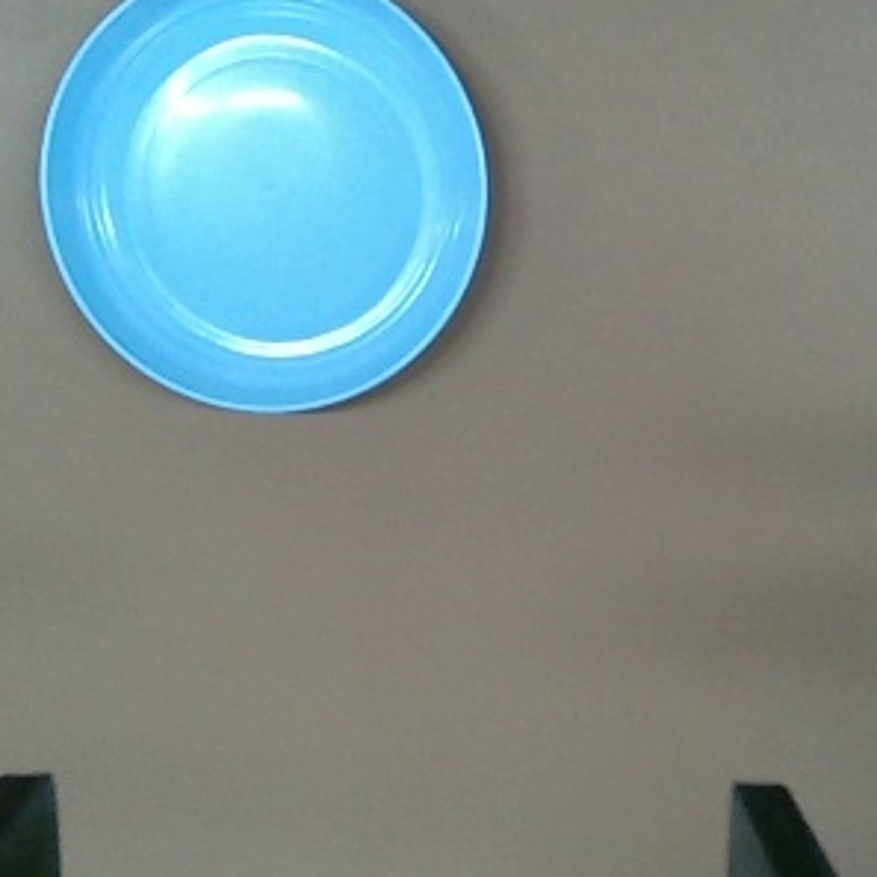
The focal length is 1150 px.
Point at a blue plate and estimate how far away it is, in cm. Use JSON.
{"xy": [267, 155], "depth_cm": 52.2}
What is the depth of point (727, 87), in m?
0.514
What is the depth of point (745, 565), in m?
0.555
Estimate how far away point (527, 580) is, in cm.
56.0
